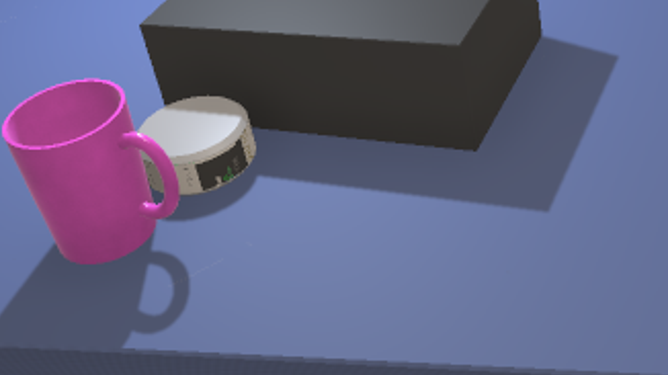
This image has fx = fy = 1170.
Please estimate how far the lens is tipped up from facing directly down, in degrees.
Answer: 54
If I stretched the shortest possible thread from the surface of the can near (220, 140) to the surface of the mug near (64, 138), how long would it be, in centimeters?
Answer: 1
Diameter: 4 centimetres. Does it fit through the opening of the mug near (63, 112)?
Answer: Yep
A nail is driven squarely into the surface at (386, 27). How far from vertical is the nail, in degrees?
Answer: 0
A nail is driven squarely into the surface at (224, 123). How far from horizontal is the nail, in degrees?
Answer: 89
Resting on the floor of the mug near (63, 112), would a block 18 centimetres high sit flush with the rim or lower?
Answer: Nope
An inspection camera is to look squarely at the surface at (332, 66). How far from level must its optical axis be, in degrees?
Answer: 0
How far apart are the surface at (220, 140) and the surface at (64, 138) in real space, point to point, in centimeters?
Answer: 11
